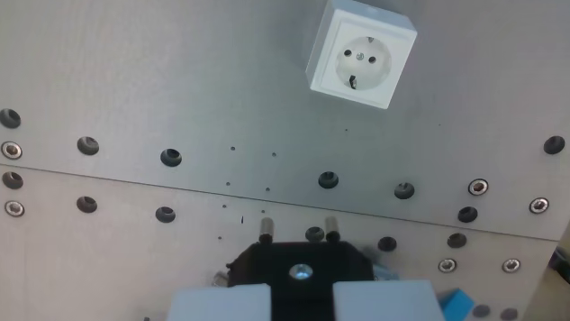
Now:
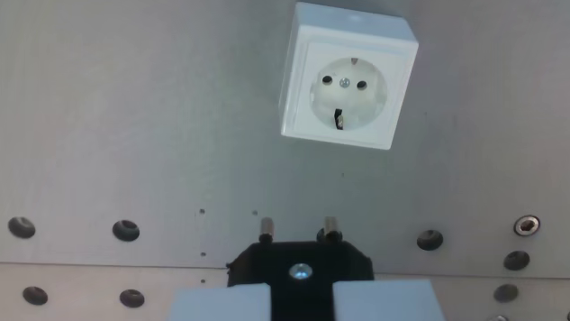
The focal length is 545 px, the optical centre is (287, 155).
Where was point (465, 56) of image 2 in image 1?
[447, 49]
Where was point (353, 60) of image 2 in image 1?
[370, 39]
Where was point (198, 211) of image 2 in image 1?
[230, 148]
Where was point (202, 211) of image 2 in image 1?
[232, 148]
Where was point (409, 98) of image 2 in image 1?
[402, 77]
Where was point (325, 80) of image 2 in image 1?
[346, 53]
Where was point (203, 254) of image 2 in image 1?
[227, 184]
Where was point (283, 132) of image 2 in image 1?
[311, 87]
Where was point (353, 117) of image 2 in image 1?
[364, 81]
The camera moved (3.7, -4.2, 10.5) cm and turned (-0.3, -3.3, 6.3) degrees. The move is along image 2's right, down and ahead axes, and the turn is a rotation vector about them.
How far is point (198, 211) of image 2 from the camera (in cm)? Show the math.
Match in image 1: (230, 148)
Lens distortion: small
Corrected for the turn = (230, 148) rotated by (0.3, 3.3, -6.3) degrees = (261, 150)
Disparity in x = 261 - 198 = 63 px
Pixels from centre = 261 - 287 = -26 px
Depth = (focal length * move right - pixels from centre * move ahead) / disparity = (545 * 3.7 - (-26) * 10.5) / 63 = (2016.5 - (-273)) / 63 = 2289.5 / 63 = 36.3 cm
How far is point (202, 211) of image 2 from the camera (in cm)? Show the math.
Match in image 1: (232, 148)
Lens distortion: small
Corrected for the turn = (232, 148) rotated by (0.3, 3.3, -6.3) degrees = (263, 150)
Disparity in x = 263 - 202 = 61 px
Pixels from centre = 263 - 287 = -24 px
Depth = (focal length * move right - pixels from centre * move ahead) / disparity = (545 * 3.7 - (-24) * 10.5) / 61 = (2016.5 - (-252)) / 61 = 2268.5 / 61 = 37.2 cm
